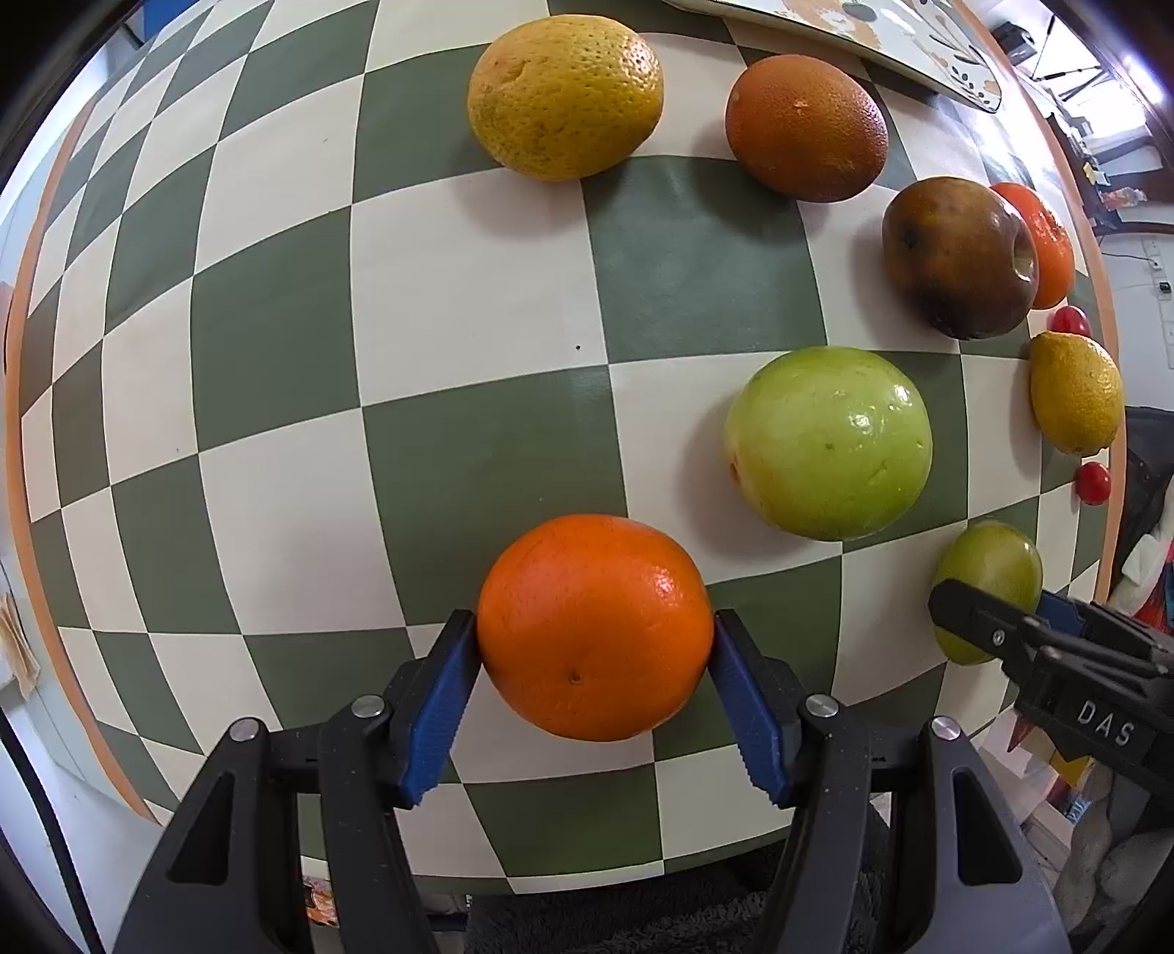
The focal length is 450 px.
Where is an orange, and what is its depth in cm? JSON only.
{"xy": [593, 610], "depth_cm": 9.5}
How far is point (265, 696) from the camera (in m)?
0.124
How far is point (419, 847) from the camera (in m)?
0.140
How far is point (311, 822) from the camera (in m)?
0.140
